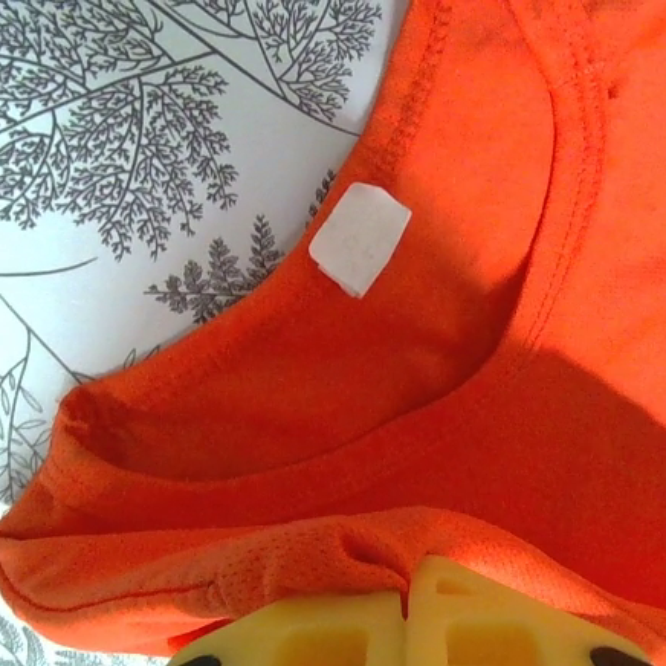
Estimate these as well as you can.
> To reach the white label, which vertical direction in the picture must the orange cloth at (607, 358) travel?
[A] up
[B] down
[A]
> To reach the white label, which way would the orange cloth at (607, 358) need to slide across the image, right or left?
[A] left
[B] right
[A]
> The white label narrower than 0.041m?
[A] Yes
[B] No
[A]
